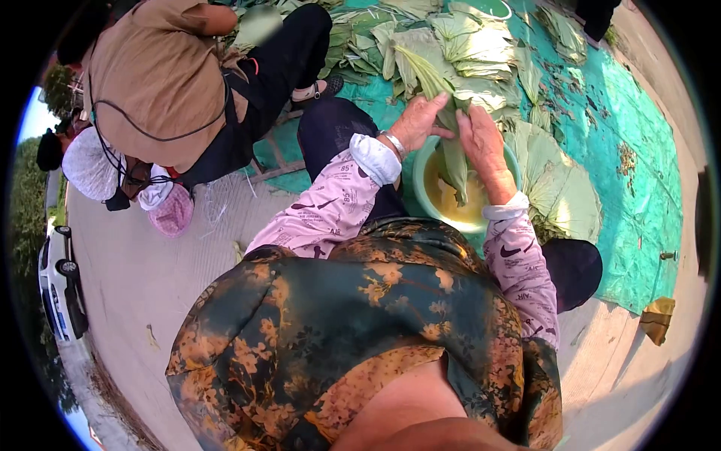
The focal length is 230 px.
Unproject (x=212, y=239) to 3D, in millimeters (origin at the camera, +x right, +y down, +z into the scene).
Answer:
(-697, 71, 916)

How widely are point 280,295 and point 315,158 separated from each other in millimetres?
269

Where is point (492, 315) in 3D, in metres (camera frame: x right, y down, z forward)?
(0.139, 0.097, 0.203)

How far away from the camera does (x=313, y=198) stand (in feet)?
1.040

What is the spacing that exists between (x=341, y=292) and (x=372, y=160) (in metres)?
0.184

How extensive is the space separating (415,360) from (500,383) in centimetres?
10.2

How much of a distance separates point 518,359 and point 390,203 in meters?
0.333

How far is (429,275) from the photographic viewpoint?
23.2cm

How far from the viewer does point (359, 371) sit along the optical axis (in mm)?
150

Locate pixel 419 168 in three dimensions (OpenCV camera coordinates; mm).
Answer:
(181, -173, 688)

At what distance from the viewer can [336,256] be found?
0.290 m

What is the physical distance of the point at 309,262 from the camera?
208 millimetres

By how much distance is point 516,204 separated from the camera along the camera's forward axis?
0.907 feet

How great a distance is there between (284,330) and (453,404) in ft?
0.508

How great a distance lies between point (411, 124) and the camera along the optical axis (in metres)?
0.309

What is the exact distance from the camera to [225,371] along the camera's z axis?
116 millimetres

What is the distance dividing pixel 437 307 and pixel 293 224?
0.678 ft

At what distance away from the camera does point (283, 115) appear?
0.745 meters
